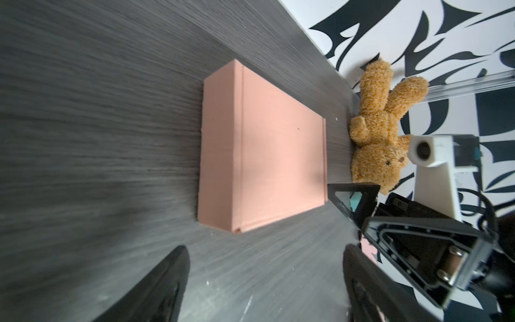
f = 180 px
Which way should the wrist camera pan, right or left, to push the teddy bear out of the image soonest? left
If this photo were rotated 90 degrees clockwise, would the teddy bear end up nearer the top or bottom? bottom
